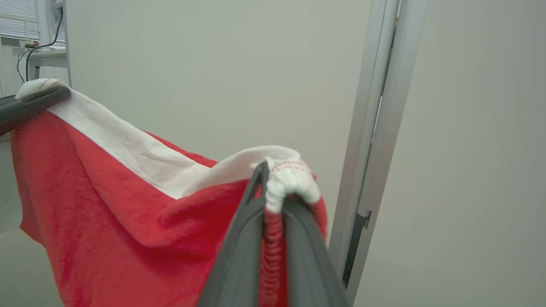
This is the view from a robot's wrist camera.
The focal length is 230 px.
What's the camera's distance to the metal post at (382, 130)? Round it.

About 37 cm.

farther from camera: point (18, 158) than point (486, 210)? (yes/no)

No.

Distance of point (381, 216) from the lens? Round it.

About 39 cm.

